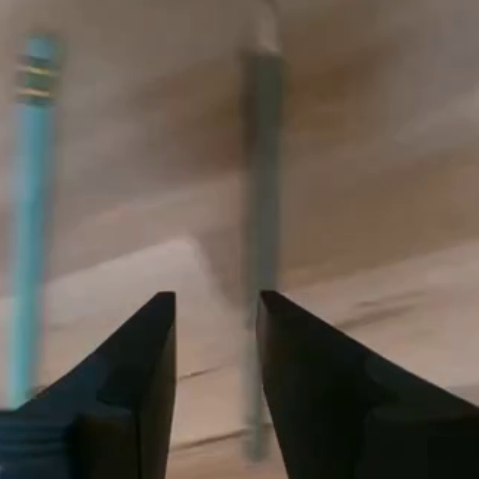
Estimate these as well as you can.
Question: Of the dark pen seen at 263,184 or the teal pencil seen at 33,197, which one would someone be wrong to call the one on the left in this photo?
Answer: the dark pen

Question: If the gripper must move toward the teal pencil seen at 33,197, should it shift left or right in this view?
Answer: left

